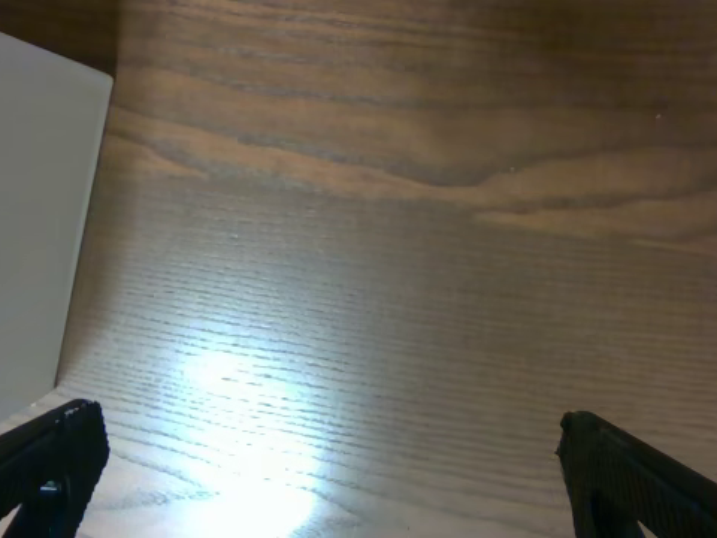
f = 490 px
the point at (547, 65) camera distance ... 0.238 meters.
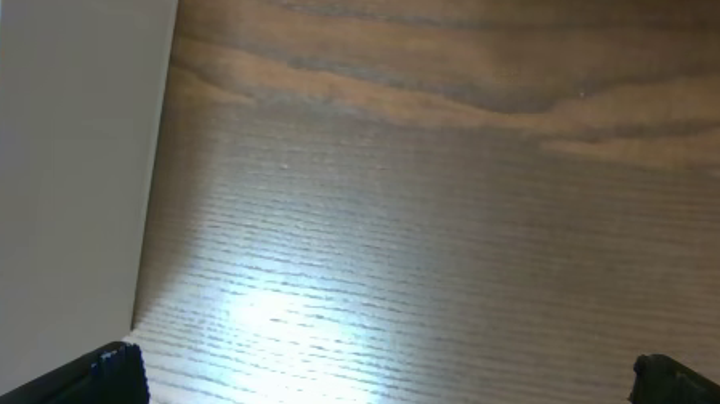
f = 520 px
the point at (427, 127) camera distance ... 0.249 meters.
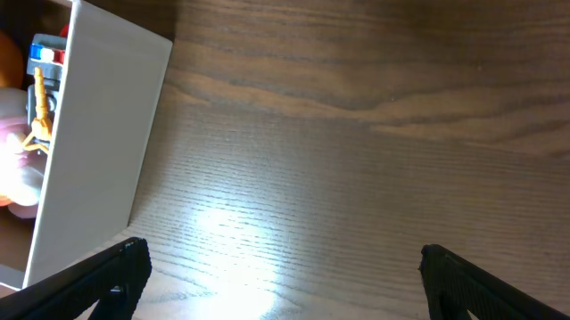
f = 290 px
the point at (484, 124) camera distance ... 0.237 meters.
